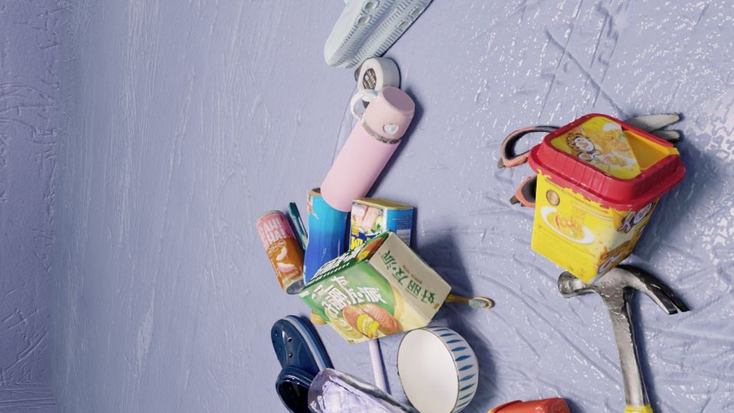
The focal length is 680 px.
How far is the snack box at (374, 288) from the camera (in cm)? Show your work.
Opposite edges: (341, 254), (418, 328)
True span ≈ 14.3 cm
Span in pixels = √((418 - 341)² + (328 - 254)²) = 107 px
Distance from the camera = focal length · true span / span in pixels = 680 · 14.3 / 107 = 90.9 cm
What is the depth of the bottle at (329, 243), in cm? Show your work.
Opposite edges: (313, 188), (307, 284)
True span ≈ 15.2 cm
Span in pixels = √((313 - 307)² + (284 - 188)²) = 96 px
Distance from the camera = focal length · true span / span in pixels = 680 · 15.2 / 96 = 107.7 cm
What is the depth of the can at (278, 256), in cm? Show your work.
Opposite edges: (266, 212), (300, 290)
True span ≈ 14.8 cm
Span in pixels = √((300 - 266)² + (290 - 212)²) = 85 px
Distance from the camera = focal length · true span / span in pixels = 680 · 14.8 / 85 = 118.4 cm
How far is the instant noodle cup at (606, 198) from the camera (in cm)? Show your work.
Opposite edges: (633, 126), (543, 256)
True span ≈ 14.9 cm
Span in pixels = √((633 - 543)² + (256 - 126)²) = 158 px
Distance from the camera = focal length · true span / span in pixels = 680 · 14.9 / 158 = 64.1 cm
